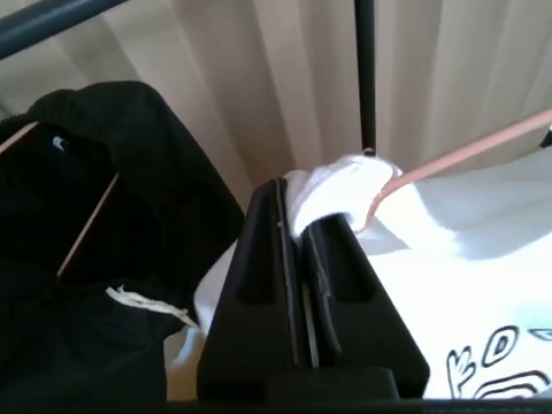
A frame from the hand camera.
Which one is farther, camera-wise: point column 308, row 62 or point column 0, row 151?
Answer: Point column 308, row 62 is further.
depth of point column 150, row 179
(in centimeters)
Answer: Roughly 44.2 centimetres from the viewpoint.
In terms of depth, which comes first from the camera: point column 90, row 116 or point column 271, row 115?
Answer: Point column 90, row 116.
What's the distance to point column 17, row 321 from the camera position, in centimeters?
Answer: 31.9 centimetres, roughly.
